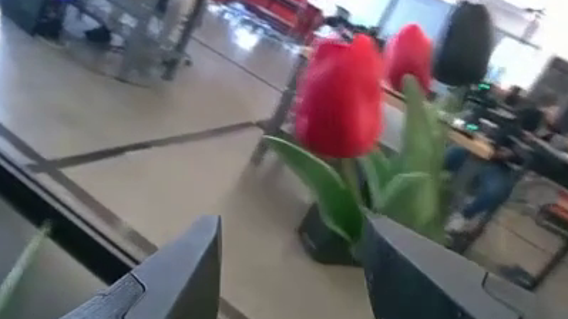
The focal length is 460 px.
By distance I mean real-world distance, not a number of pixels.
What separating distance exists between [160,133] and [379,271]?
108.33 inches

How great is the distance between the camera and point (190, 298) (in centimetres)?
7.0

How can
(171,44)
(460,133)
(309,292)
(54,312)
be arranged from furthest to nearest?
(171,44) → (460,133) → (309,292) → (54,312)

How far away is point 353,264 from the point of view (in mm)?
2444

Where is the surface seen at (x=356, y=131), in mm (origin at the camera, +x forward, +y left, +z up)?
(167, -26, 10)

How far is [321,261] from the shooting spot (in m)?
2.330

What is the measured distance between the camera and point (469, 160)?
2600 millimetres

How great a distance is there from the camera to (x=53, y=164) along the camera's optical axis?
6.441 feet

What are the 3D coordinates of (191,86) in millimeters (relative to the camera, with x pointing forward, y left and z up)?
(3759, 762, 601)

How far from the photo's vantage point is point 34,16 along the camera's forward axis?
10.209 feet

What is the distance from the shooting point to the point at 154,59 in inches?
138.43

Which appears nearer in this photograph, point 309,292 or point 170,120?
point 309,292

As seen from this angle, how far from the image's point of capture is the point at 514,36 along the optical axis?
4.504 metres

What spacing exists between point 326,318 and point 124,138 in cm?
140.4

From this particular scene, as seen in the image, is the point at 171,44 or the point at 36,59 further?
the point at 171,44

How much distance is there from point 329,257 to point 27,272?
6.728 feet

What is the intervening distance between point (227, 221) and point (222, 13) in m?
3.574

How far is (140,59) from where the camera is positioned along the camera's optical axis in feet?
10.976

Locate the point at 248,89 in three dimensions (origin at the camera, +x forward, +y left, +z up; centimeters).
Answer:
(446.4, 34.9, 68.1)

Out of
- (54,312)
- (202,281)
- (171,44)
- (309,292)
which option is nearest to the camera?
(202,281)

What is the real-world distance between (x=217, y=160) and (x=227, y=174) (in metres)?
0.155

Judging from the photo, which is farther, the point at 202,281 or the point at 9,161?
the point at 9,161

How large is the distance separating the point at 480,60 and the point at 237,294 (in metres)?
1.696
